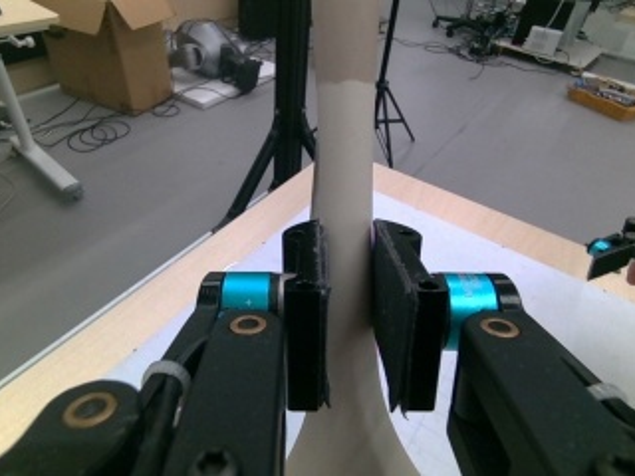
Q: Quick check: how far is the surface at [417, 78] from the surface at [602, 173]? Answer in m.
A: Just about 1.25m.
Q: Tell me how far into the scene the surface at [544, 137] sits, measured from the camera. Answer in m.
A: The surface at [544, 137] sits about 2.30m away.
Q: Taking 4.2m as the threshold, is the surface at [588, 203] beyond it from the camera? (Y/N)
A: N
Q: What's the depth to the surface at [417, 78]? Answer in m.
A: 2.80m or so.
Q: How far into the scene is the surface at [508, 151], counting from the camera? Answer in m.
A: Approximately 2.15m.
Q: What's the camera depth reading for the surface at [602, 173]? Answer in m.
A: Somewhere near 2.07m.
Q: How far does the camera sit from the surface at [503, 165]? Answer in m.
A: Somewhere near 2.05m.
